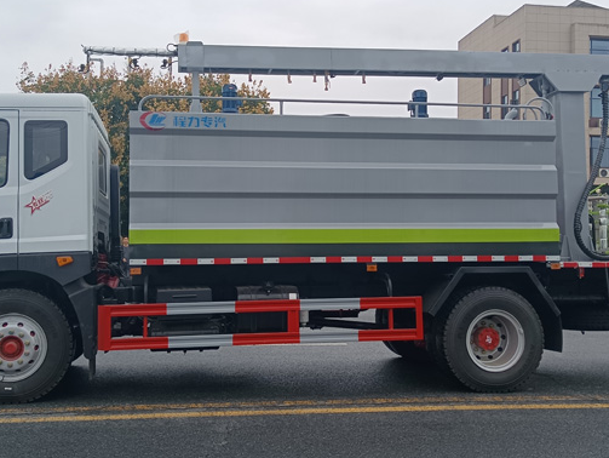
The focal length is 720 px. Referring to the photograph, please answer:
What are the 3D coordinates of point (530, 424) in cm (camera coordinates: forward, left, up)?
(593, -184, -159)

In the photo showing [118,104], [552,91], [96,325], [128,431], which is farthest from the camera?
[118,104]

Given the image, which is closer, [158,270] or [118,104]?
[158,270]

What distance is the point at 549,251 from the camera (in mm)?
7291

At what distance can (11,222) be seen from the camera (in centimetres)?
638

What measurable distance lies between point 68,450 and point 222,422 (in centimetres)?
127

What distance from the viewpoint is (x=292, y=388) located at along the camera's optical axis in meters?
7.22

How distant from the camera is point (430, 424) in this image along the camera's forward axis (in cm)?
588

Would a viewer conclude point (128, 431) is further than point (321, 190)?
No

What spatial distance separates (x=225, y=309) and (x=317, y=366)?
1.98m

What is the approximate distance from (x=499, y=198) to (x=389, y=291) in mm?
1430

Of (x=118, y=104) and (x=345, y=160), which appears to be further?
(x=118, y=104)

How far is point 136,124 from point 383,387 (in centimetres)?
353

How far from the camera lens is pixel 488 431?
5693mm

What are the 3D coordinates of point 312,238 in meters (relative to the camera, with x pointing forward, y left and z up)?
(6.89, -0.08, -0.09)

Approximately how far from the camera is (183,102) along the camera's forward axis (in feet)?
25.8

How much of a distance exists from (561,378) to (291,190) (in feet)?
12.1

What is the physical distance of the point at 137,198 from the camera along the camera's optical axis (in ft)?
21.4

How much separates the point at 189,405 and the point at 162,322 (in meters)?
0.82

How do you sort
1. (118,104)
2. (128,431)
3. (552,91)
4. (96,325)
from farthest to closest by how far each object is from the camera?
1. (118,104)
2. (552,91)
3. (96,325)
4. (128,431)

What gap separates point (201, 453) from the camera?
16.6ft

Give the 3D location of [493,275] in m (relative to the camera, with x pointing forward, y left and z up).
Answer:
(7.28, -1.90, -0.47)

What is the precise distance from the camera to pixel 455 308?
707 centimetres
